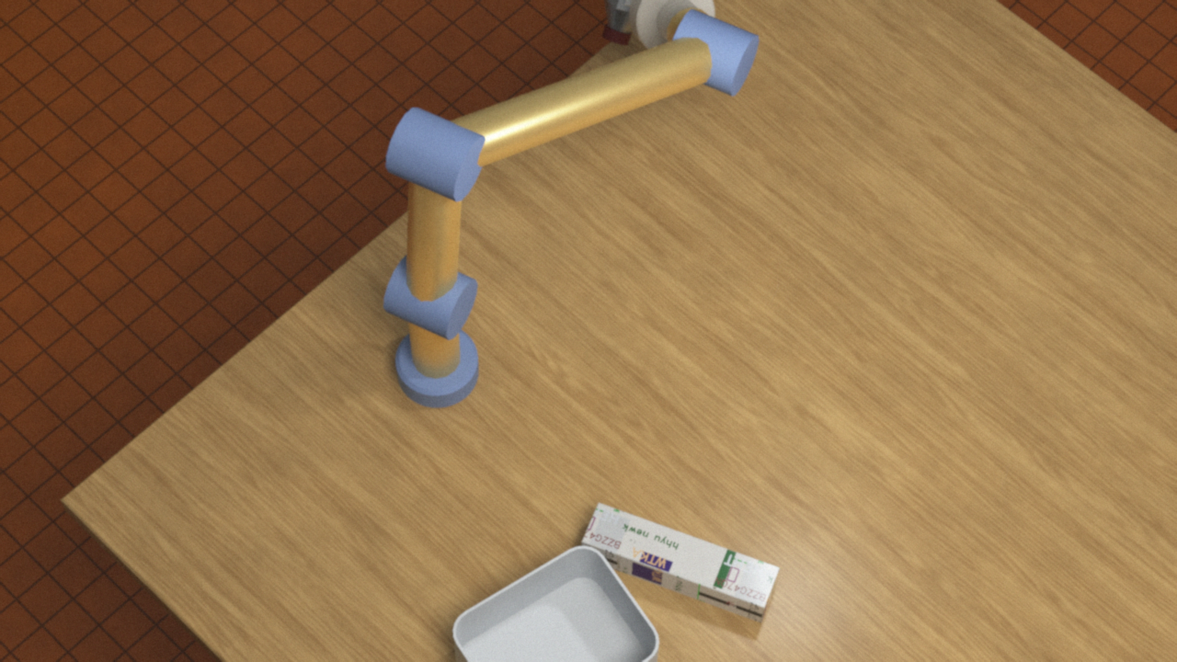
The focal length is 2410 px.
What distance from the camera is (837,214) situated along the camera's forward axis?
2.589 m

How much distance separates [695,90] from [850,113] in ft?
0.565

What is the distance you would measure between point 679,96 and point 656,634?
26.42 inches

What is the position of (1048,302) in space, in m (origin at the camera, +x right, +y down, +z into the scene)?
(0.485, -0.030, 2.539)

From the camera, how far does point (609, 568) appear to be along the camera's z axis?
7.568 feet

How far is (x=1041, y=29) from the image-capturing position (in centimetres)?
377.5

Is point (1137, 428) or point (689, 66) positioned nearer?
point (689, 66)

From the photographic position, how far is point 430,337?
2.373m

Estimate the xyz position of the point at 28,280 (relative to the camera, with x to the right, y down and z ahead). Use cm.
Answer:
(-82.1, -7.4, 353.6)

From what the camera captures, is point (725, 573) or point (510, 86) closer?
point (725, 573)

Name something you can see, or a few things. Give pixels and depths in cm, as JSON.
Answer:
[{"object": "box", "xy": [682, 563], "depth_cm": 234.8}]

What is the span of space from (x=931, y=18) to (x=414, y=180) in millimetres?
799

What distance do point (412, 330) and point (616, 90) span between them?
324 millimetres

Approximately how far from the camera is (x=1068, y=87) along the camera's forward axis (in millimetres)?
2673

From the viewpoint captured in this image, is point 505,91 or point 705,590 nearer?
point 705,590

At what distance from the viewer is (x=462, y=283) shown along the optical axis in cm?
232.3

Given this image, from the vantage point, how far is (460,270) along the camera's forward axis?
2551 millimetres

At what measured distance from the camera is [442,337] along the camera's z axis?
2378 mm
